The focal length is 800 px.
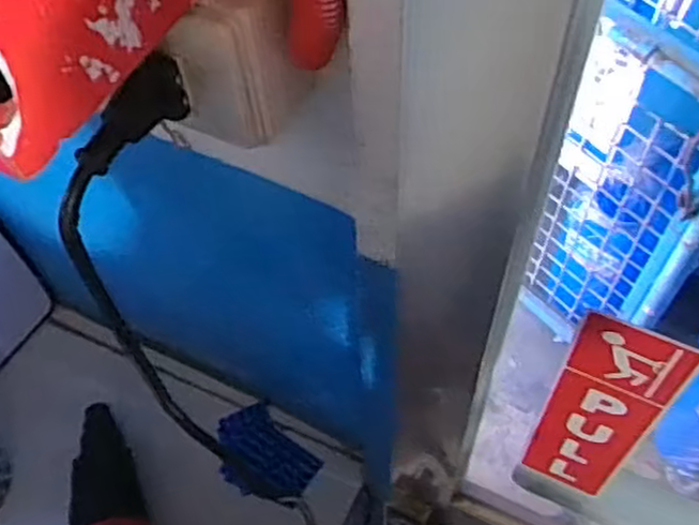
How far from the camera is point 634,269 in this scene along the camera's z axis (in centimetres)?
137.2

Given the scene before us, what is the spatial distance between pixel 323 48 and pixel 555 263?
1359 mm

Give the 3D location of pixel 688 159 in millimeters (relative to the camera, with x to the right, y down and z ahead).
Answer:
(483, -147, 1114)

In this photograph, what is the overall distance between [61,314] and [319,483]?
316mm

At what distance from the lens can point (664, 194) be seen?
47.96 inches

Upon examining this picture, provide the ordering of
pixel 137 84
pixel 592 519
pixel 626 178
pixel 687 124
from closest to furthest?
pixel 137 84, pixel 592 519, pixel 687 124, pixel 626 178

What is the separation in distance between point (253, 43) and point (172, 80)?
0.037 meters

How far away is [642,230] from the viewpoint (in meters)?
1.310

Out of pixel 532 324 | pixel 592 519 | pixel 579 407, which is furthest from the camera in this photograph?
pixel 532 324

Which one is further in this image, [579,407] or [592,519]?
[592,519]

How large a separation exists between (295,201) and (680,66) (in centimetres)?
79.0

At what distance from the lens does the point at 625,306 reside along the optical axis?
1.445 meters

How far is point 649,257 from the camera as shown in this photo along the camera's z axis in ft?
4.334

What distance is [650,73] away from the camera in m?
1.106

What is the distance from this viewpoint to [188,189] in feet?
1.683

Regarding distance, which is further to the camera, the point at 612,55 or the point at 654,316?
the point at 654,316

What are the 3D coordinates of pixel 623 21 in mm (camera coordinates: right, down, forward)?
(377, -331, 1080)

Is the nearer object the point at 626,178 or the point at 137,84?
the point at 137,84

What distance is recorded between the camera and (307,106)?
1.217 ft

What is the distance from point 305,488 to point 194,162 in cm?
37.8

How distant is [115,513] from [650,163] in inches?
36.25

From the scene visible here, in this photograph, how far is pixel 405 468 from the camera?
621mm

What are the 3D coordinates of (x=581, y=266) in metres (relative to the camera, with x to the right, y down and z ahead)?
(0.449, 0.007, 1.520)
